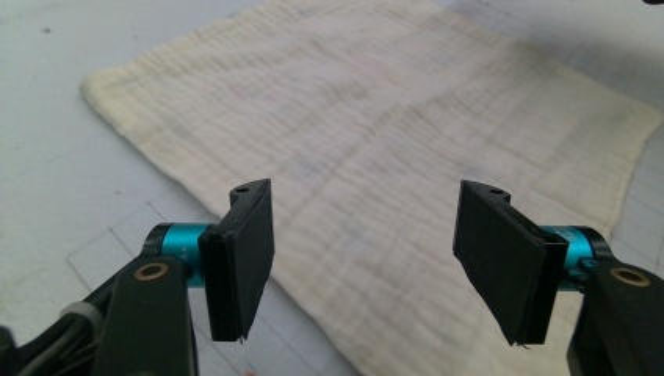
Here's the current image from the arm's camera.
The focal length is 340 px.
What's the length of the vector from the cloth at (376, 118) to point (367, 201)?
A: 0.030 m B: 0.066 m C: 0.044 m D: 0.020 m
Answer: B
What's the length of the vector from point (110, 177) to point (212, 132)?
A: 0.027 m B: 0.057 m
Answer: B
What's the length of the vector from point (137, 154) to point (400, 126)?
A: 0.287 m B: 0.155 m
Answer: B
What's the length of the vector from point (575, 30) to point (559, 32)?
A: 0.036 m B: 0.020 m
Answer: B
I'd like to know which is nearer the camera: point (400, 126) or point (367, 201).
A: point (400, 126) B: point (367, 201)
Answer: B
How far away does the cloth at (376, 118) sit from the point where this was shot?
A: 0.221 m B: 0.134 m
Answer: A
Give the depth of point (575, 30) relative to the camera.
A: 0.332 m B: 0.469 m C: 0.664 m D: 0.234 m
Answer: A
